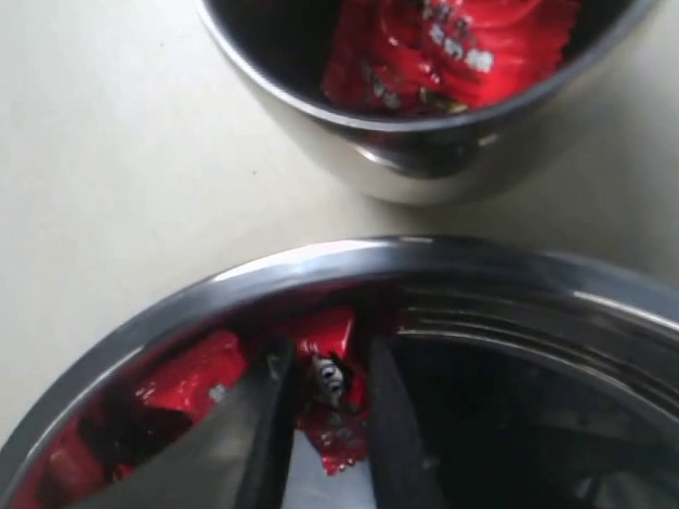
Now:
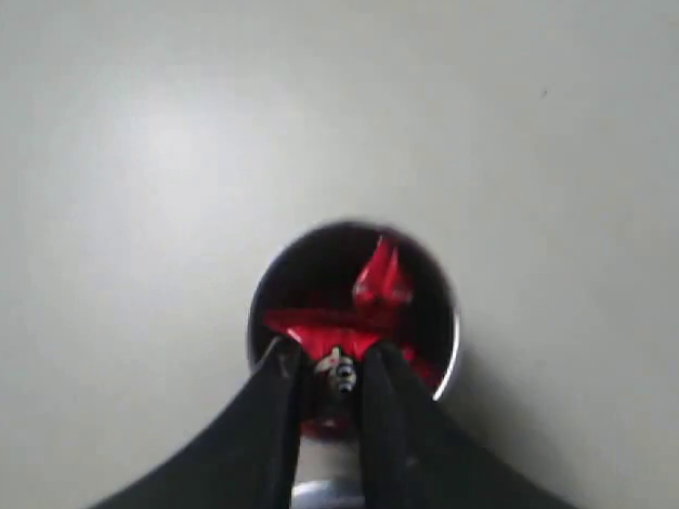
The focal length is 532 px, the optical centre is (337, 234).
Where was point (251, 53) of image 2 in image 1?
out of view
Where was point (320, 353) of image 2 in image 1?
moved
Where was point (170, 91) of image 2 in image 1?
out of view
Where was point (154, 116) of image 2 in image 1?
out of view
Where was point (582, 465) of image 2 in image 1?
out of view
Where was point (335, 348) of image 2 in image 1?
moved
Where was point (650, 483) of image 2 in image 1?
out of view
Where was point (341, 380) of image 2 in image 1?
moved
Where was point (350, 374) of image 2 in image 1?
moved
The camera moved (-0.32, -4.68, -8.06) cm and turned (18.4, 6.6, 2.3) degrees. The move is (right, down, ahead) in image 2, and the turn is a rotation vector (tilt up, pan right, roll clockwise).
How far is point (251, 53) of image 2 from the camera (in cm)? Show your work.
Same point in image 1: out of view, so can't triangulate
Estimated depth ≈ 29.0 cm
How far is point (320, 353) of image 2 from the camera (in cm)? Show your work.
Same point in image 1: it moved, so can't triangulate
Estimated depth ≈ 11.6 cm
